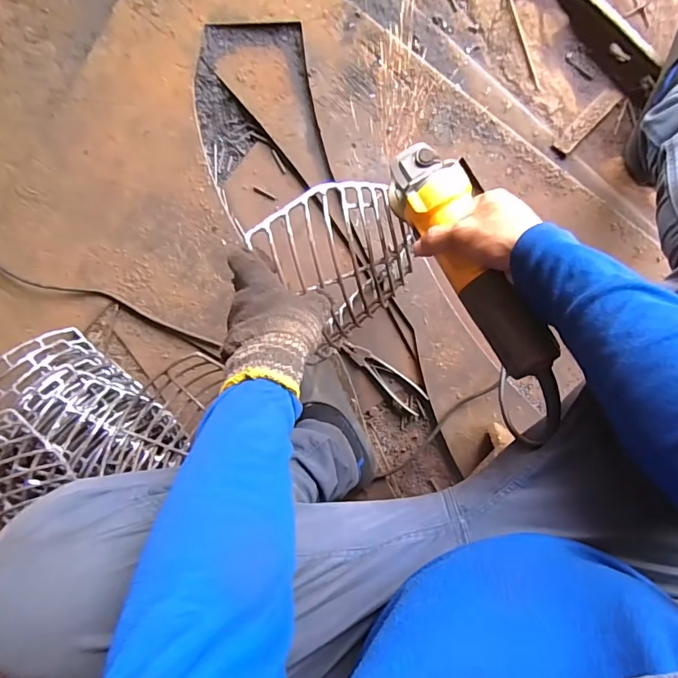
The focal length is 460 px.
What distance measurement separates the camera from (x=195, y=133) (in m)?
0.770

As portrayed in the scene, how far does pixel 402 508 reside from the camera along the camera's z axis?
436 millimetres

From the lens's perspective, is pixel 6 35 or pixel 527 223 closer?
pixel 527 223

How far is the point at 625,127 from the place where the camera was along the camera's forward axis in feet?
2.182

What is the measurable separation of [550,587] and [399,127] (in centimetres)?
63.4

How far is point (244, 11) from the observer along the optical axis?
729 mm

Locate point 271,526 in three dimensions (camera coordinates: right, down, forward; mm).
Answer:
(-45, 133, 318)

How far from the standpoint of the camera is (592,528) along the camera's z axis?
339 mm

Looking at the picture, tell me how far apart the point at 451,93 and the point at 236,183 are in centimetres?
35.4

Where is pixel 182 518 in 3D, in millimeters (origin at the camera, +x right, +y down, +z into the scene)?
(-99, 117, 301)

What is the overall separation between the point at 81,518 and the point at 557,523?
0.359 meters

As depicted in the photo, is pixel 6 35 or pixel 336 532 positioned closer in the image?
pixel 336 532

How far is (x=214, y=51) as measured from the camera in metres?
0.749

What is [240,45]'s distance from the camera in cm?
74.2

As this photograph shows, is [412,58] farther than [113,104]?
No

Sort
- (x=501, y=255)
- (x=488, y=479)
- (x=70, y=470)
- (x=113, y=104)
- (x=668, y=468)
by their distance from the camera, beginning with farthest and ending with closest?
(x=113, y=104) → (x=70, y=470) → (x=488, y=479) → (x=501, y=255) → (x=668, y=468)

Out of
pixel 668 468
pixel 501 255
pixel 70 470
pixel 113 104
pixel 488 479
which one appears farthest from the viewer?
pixel 113 104

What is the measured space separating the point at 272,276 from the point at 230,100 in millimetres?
420

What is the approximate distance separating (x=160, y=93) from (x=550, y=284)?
679mm

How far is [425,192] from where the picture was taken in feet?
1.442

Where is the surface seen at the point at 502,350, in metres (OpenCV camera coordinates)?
(0.159, 0.012, 0.429)

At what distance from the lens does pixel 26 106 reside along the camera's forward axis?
845 millimetres

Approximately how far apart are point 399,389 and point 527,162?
1.258ft
